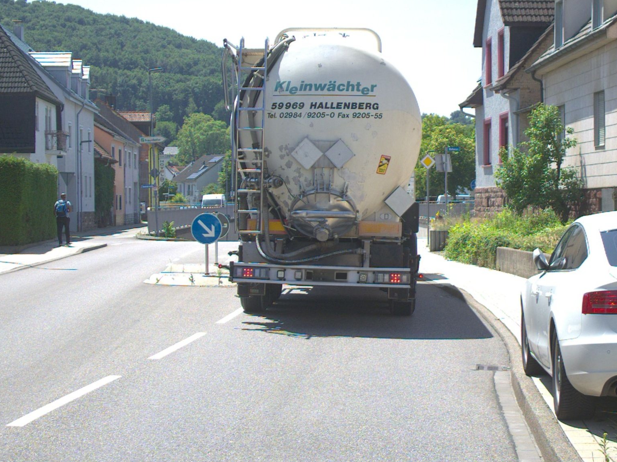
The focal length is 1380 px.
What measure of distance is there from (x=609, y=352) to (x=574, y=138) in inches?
1173

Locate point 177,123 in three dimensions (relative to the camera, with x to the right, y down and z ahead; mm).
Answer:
(-6432, -5244, 67645)

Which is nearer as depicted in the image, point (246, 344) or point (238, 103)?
point (246, 344)

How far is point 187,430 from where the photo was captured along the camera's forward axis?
9.39m

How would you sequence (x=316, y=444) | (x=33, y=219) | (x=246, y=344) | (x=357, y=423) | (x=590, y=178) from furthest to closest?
(x=33, y=219) → (x=590, y=178) → (x=246, y=344) → (x=357, y=423) → (x=316, y=444)

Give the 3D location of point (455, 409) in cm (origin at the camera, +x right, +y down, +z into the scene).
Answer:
(114, 138, 1071)

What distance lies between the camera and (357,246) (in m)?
17.9

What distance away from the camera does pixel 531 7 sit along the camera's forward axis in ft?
149

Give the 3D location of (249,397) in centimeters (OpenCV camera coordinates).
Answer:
(-48, 134, 1115)

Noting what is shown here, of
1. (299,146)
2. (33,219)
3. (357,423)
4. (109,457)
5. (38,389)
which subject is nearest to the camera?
(109,457)

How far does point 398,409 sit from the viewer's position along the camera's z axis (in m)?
10.6

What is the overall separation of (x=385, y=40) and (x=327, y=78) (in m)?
1.03

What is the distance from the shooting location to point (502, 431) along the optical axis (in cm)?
955

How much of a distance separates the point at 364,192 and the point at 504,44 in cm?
3259

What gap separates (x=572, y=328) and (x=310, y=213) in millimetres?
8392

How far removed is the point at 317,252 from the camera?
1741 centimetres

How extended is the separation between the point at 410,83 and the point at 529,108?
27046mm

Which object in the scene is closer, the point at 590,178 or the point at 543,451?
the point at 543,451

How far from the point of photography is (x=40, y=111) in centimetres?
6466

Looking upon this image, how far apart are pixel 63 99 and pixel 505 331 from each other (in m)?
53.8

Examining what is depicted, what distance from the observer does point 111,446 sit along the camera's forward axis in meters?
8.82

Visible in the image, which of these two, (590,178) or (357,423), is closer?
(357,423)

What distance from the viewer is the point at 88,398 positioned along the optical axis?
428 inches
